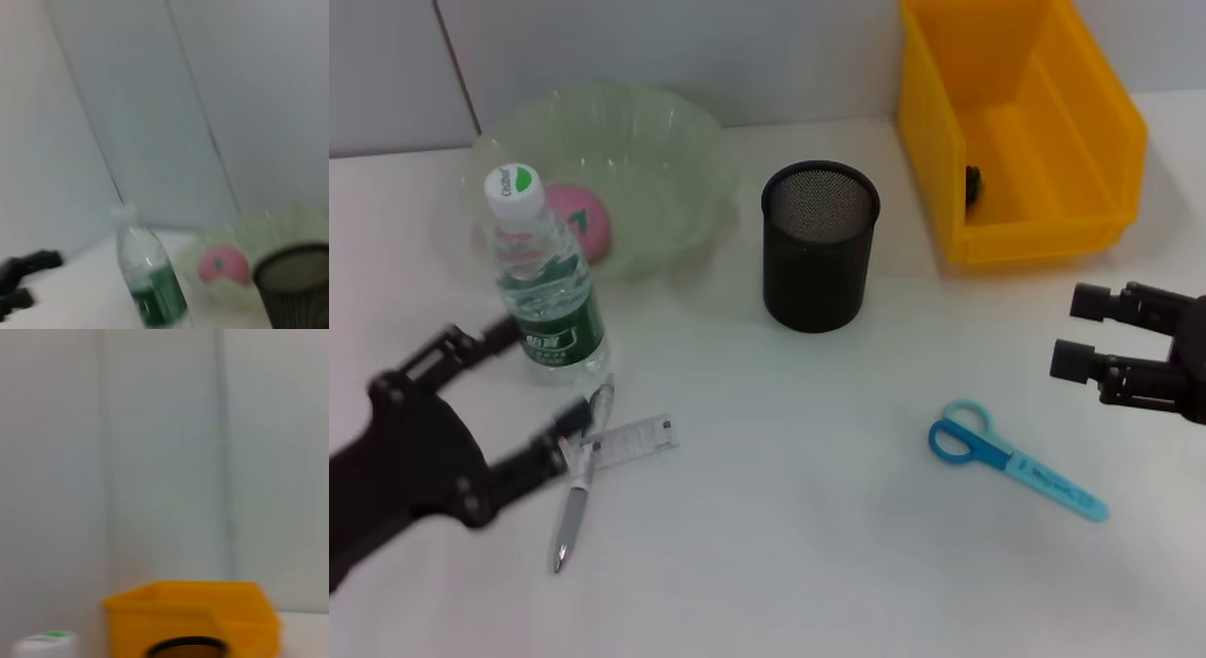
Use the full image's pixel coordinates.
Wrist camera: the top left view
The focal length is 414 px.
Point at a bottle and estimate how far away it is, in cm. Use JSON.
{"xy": [148, 282], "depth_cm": 47.4}
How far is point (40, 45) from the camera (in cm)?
95.0
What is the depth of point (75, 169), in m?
0.974
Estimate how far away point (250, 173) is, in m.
0.645
